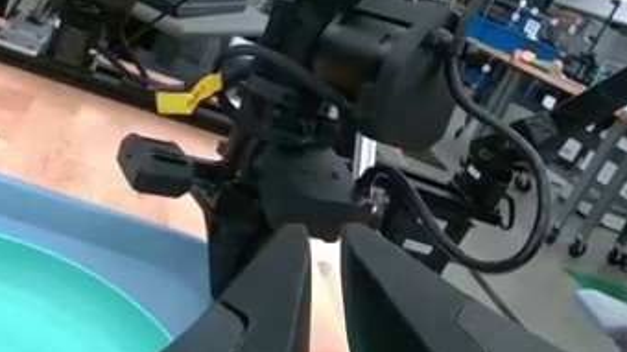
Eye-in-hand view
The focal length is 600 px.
Q1. How far is the spot at <181, 323> from where the picture was taken? Roughly is fine. Spell it out.
A1. thirty-eight centimetres

Q2. Give the depth of the spot at <273, 109> relative to the camera. Roughly is fine. Spell it out.
A2. thirty-six centimetres

Q3. ok so the spot at <334, 105> and the spot at <115, 105>, which one is further away from the camera in this shot
A3. the spot at <115, 105>

Q4. Find the depth of the spot at <616, 255>. Roughly is fine. Spell it out.
A4. four hundred thirty-one centimetres

Q5. Out of the spot at <290, 205> and the spot at <227, 43>, which one is the farther away?
A5. the spot at <227, 43>

